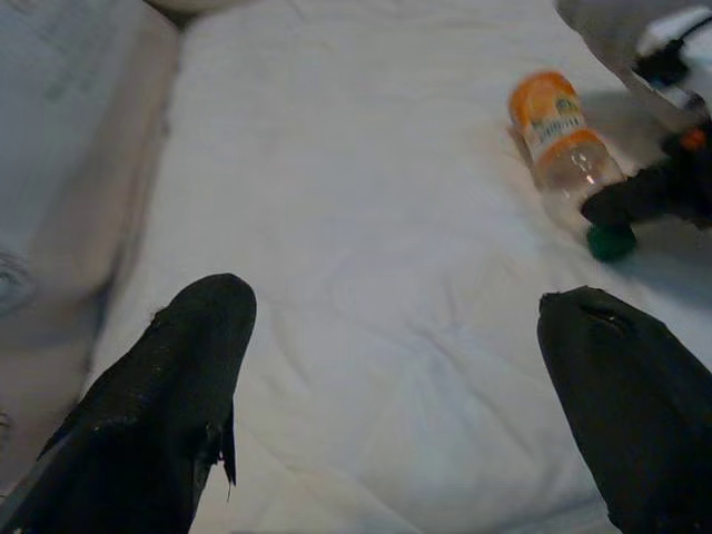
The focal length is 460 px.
i need the depth for the spot at pixel (33, 267)
Use m. Answer in JSON.
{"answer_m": 0.372}
How far is the spot at pixel (152, 111) from me, looking through this camera (m)? Answer in JSON.
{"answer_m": 0.662}
What's the distance from my viewpoint to the spot at pixel (439, 377) (m)? Answer in JSON.
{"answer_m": 0.299}
Compute the depth of the spot at pixel (161, 89) in camera coordinates. Use m. Answer in JSON.
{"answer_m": 0.725}
